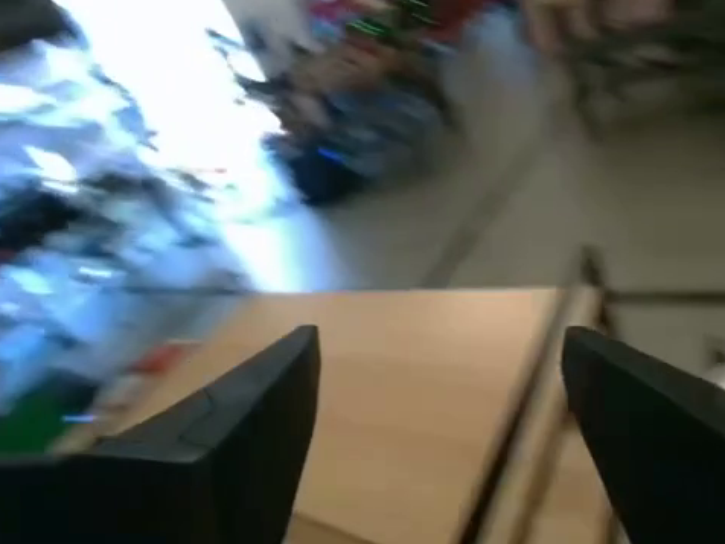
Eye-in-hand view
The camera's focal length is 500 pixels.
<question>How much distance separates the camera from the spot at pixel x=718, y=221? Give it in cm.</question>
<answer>156.6 cm.</answer>
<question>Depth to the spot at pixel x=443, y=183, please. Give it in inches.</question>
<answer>103.1 in.</answer>
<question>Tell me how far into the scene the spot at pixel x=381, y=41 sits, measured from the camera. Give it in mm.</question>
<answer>2861 mm.</answer>
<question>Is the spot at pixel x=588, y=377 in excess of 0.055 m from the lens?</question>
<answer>Yes.</answer>
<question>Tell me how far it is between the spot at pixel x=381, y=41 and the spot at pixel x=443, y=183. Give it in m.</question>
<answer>0.951 m.</answer>
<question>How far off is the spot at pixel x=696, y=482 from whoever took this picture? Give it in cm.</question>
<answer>6.3 cm.</answer>
